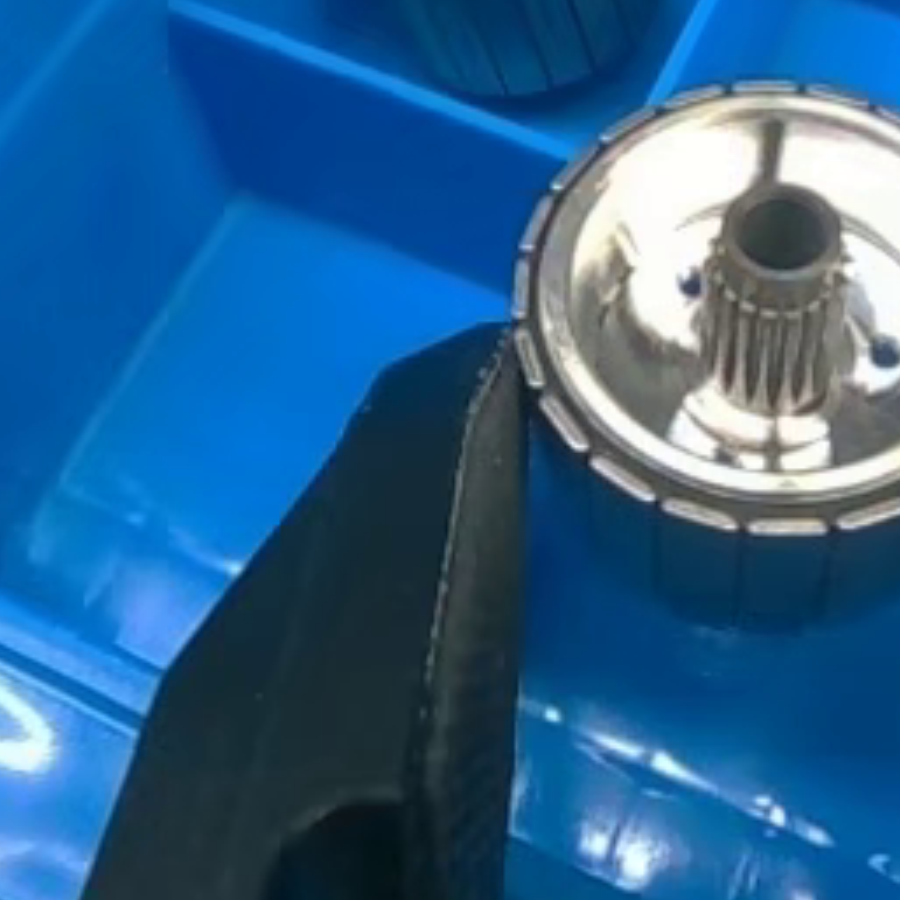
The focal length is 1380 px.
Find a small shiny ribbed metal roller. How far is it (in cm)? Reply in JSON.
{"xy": [775, 295], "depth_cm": 9.1}
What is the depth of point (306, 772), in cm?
6.1
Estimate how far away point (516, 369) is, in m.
0.100
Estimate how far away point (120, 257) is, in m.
0.133
